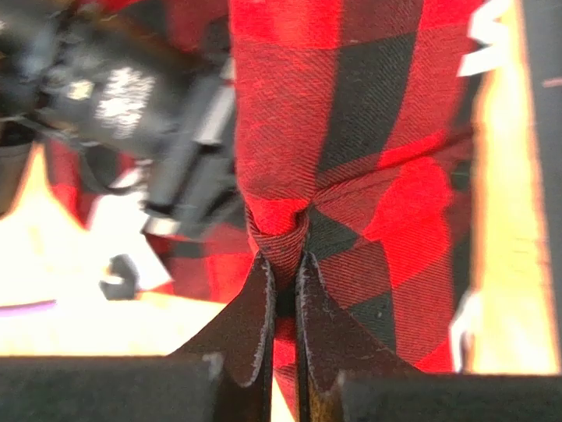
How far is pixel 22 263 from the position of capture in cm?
44.0

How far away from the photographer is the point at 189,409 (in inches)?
1.25

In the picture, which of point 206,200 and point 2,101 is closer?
point 2,101

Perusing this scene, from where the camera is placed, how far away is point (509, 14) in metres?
0.243

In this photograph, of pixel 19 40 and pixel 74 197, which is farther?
pixel 74 197

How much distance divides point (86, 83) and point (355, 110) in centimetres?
12.8

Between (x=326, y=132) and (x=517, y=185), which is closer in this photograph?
(x=326, y=132)

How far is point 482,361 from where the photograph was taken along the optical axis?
312mm

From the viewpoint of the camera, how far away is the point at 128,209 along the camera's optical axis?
0.287 metres

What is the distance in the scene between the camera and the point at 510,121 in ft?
0.849

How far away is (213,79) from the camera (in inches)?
8.38

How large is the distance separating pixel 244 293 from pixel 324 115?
5.0 cm

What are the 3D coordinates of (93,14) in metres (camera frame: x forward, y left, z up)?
(0.212, 0.079, 0.083)

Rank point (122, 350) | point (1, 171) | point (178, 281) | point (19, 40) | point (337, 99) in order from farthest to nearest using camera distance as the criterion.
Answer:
point (122, 350)
point (178, 281)
point (1, 171)
point (19, 40)
point (337, 99)

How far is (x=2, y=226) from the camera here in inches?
17.04

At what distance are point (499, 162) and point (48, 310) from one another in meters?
0.385

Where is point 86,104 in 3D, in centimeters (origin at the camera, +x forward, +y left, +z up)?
(21.3, 8.2, 4.5)

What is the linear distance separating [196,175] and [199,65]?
50mm

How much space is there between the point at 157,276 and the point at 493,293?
0.196 m

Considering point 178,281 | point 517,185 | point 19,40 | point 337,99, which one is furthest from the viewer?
point 178,281

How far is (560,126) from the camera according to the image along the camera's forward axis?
251mm

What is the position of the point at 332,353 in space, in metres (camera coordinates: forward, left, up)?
(0.078, -0.008, -0.022)

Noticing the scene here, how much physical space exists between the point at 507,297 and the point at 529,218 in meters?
0.050
